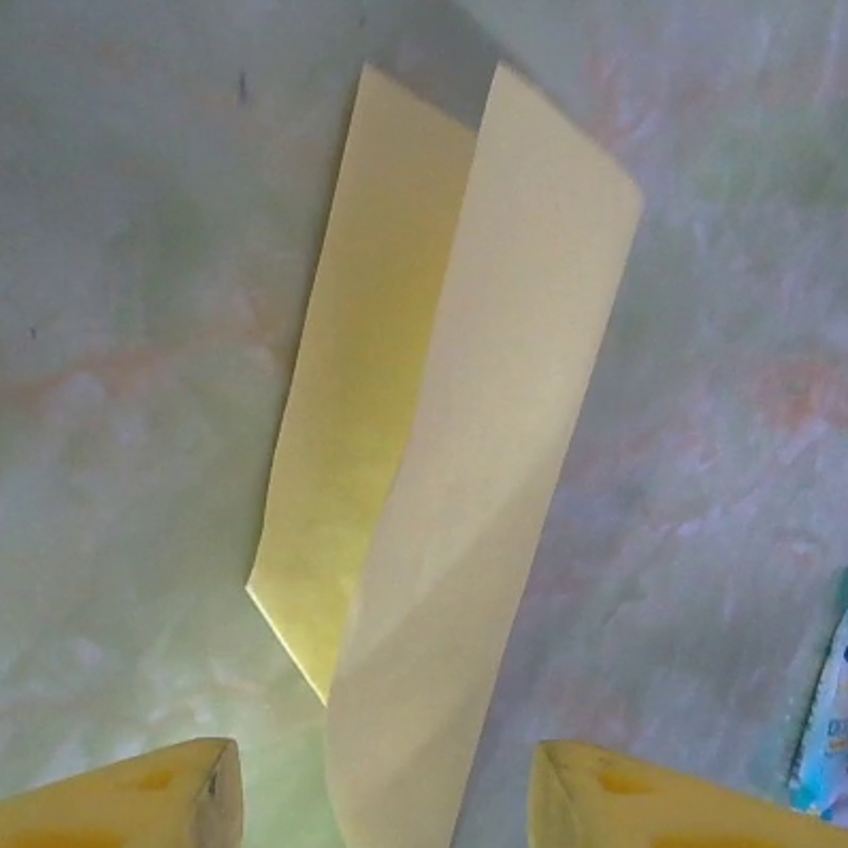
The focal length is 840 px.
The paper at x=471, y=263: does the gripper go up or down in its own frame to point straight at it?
up
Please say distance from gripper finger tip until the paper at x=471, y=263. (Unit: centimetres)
12.3 centimetres
